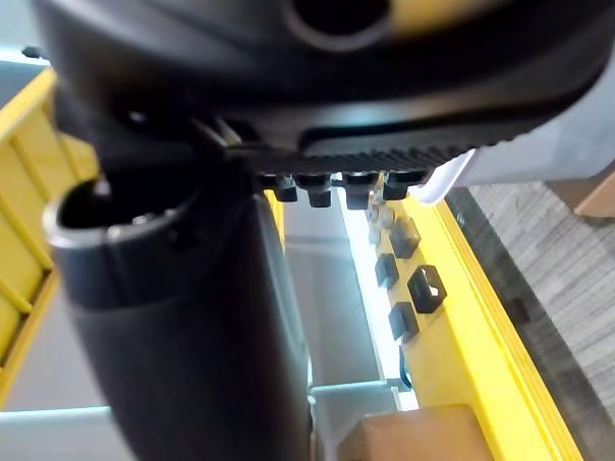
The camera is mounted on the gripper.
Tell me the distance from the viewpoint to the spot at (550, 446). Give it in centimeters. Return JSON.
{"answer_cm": 57.4}
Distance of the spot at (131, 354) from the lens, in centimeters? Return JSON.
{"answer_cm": 6.0}
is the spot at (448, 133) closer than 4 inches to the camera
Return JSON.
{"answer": true}
